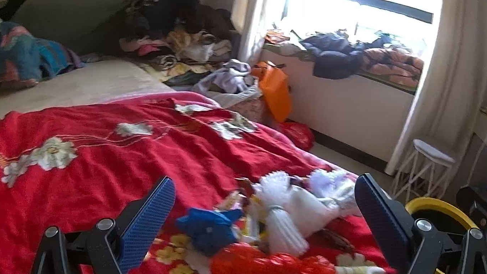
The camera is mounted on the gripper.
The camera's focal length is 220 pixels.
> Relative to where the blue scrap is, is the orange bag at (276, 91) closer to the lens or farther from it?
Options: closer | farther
farther
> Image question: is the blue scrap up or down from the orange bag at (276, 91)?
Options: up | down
down
